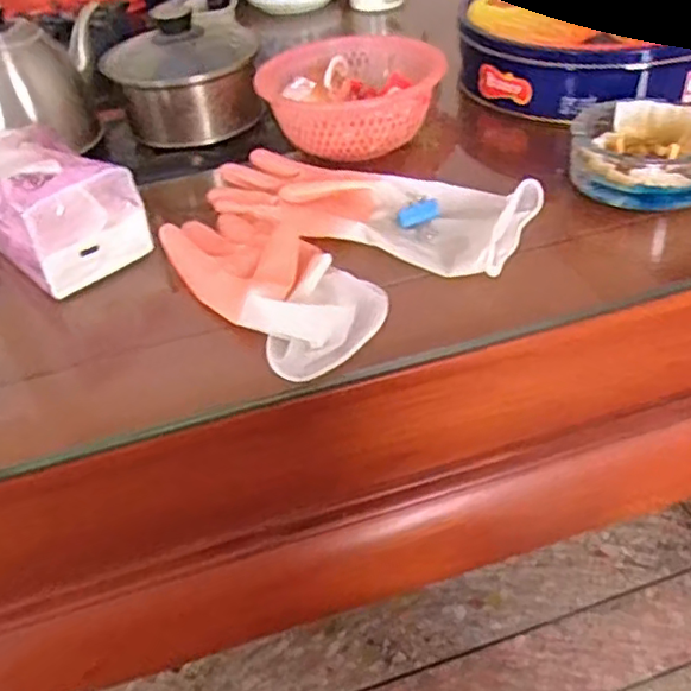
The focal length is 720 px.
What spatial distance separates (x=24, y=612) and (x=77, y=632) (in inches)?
1.90

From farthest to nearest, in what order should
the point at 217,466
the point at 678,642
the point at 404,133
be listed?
the point at 678,642 > the point at 404,133 > the point at 217,466

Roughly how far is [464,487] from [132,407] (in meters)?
0.316

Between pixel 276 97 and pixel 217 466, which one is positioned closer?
pixel 217 466

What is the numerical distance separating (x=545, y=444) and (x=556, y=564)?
508 millimetres

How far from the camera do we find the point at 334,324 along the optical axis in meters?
0.475

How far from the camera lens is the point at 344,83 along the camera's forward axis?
0.750 meters

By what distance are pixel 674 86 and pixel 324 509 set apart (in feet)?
1.743

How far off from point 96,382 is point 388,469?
0.882 feet

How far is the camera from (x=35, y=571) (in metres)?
0.531

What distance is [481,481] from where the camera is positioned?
61.3 centimetres

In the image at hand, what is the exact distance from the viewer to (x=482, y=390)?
1.794 ft

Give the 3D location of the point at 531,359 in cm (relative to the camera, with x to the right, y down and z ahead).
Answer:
(14.0, 1.0, 54.2)

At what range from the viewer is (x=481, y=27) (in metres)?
0.769

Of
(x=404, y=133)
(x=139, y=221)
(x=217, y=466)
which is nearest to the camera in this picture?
(x=217, y=466)

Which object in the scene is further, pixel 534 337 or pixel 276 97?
pixel 276 97

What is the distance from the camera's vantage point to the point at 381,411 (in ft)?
1.739

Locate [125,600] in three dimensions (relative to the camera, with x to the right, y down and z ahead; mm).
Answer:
(-177, 204, 575)

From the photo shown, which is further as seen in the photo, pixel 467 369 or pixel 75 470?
pixel 467 369

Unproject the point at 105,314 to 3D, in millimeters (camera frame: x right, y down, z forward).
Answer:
(-201, -26, 600)

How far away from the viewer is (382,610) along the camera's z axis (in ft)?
3.280

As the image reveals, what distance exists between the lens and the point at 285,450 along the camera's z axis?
52.7cm

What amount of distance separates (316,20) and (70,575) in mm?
908
